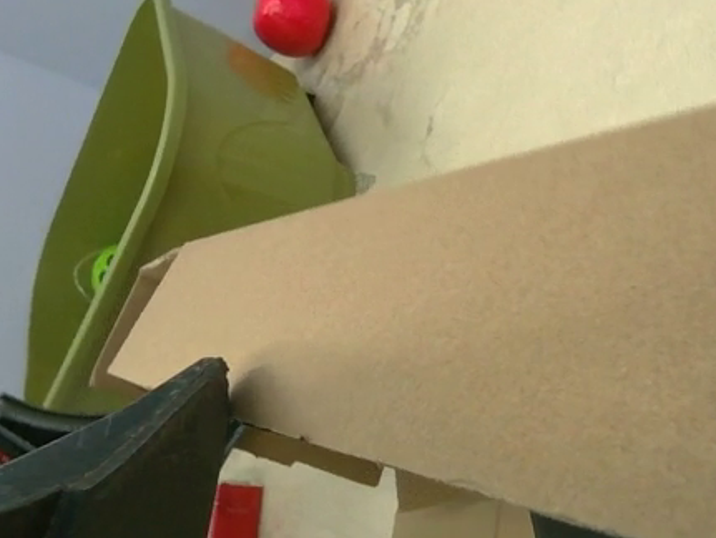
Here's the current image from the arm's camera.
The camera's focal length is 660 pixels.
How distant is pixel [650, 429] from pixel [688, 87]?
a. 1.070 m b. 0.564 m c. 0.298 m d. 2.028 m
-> c. 0.298 m
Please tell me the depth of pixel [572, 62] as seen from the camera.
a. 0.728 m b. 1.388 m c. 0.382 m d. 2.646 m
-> c. 0.382 m
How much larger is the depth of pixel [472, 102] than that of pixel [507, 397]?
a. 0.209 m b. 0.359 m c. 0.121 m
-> b. 0.359 m
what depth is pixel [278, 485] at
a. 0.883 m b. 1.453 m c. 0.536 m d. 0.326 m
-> c. 0.536 m
